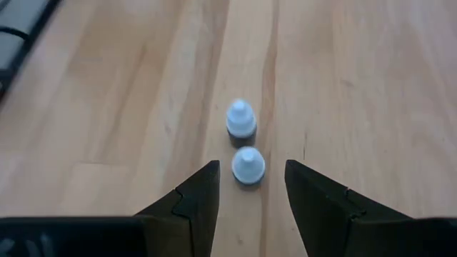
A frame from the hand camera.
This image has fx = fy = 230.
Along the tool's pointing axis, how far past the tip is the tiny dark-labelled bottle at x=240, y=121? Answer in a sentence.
The gripper's remaining advance to be level with the tiny dark-labelled bottle at x=240, y=121 is 1.0 inches.
